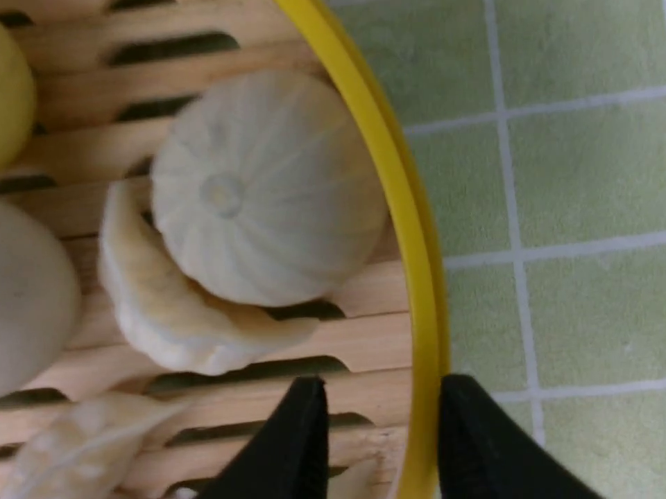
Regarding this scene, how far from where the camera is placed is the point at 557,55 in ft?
0.581

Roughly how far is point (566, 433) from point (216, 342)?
104mm

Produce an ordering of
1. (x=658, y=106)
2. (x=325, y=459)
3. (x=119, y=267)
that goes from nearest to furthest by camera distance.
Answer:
1. (x=325, y=459)
2. (x=119, y=267)
3. (x=658, y=106)

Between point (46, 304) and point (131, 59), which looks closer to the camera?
point (46, 304)

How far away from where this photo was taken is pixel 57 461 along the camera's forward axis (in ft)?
0.549

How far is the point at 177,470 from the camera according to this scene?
0.180 meters

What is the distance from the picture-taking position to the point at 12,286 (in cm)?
14.6

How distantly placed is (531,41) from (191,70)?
0.095 metres

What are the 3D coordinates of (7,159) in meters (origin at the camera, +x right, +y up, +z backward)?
(-0.079, 0.022, -0.159)

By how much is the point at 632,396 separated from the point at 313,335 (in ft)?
0.304

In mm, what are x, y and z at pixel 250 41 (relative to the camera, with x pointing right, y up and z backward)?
(-22, 55, -169)

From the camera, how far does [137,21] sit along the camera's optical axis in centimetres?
17.4

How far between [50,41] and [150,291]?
79 mm

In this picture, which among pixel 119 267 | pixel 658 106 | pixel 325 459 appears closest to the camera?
pixel 325 459

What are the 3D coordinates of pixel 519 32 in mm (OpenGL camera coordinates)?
(53, 62, -179)

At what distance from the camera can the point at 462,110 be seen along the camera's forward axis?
181 millimetres

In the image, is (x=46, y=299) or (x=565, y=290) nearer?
(x=46, y=299)

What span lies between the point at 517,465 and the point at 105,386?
0.433 ft

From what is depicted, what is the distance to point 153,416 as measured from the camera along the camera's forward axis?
6.77 inches

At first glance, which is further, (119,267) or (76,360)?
(76,360)

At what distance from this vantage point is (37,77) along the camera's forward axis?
17.7 cm

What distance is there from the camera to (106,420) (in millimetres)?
170

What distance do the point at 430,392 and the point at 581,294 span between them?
84 mm
